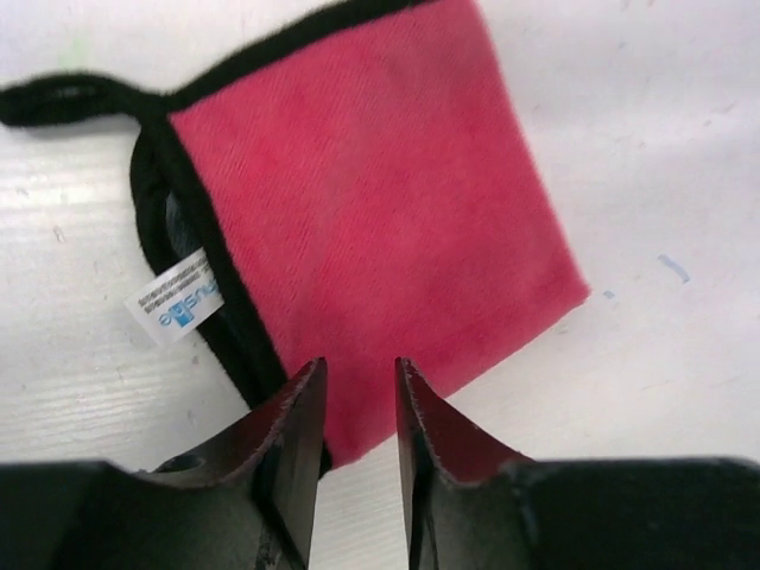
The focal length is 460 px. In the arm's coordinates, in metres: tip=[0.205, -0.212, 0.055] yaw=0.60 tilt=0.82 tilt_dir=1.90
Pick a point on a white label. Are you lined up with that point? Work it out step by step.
White label: pixel (183, 296)
Going straight down, the gripper lands at: (344, 349)
Offset right in the picture ≈ -0.056 m
Offset up in the picture ≈ 0.021 m
Picture right, in the arm's axes = (cos(yaw), sin(yaw)) = (cos(0.60), sin(0.60)) = (0.825, 0.565)
Picture up, in the arm's axes = (-sin(yaw), cos(yaw)) = (-0.565, 0.825)
Move = offset right × picture right + offset up × picture up = -0.056 × (0.825, 0.565) + 0.021 × (-0.565, 0.825) = (-0.058, -0.014) m
New position = tip + move = (0.205, -0.212) + (-0.058, -0.014) = (0.147, -0.226) m
Length of the move = √((-0.058)² + (-0.014)²) = 0.060 m
Lined up (within 0.02 m)? 0.060 ≥ 0.02, so no
